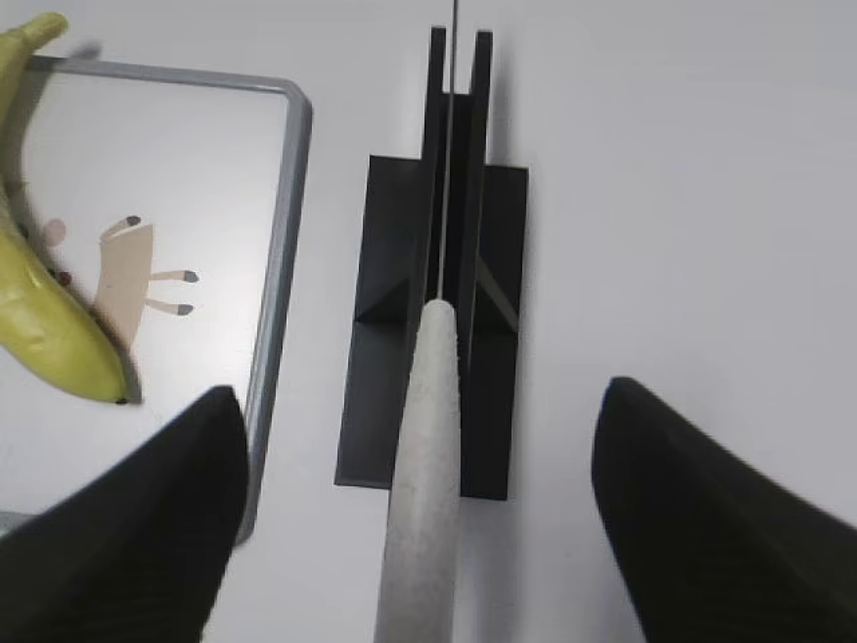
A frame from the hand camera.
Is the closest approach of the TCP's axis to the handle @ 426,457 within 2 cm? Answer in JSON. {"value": false}
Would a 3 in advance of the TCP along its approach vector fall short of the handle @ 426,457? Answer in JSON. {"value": false}
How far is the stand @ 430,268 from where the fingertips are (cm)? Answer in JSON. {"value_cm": 7.7}
